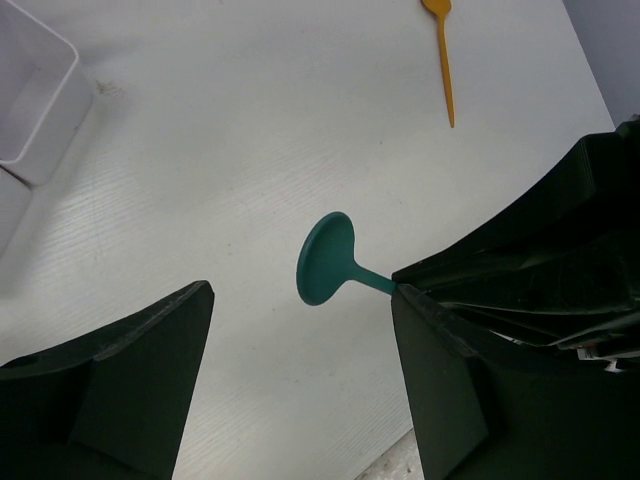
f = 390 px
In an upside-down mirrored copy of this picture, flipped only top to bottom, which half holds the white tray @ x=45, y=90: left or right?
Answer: Left.
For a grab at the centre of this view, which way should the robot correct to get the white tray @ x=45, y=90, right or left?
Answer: Left.
